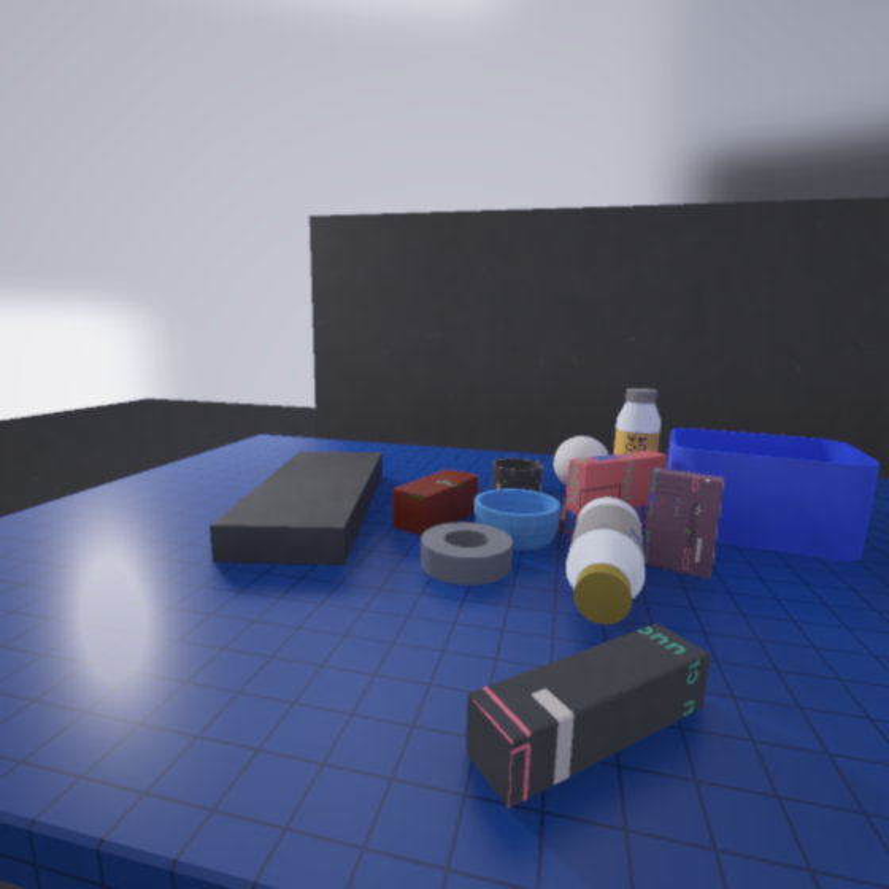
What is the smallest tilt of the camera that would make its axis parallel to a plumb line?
78°

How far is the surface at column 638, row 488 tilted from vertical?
0°

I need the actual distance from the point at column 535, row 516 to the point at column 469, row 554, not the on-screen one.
7.3 cm

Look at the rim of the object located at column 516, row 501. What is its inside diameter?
6.1 cm

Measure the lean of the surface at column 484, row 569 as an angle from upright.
0°

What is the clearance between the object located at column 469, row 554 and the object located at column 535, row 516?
0.5 cm

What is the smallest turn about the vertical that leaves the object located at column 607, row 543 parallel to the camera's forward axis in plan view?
18°

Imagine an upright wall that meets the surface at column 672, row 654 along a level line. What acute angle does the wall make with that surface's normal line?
0°

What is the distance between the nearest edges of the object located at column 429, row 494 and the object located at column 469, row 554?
2.3 cm

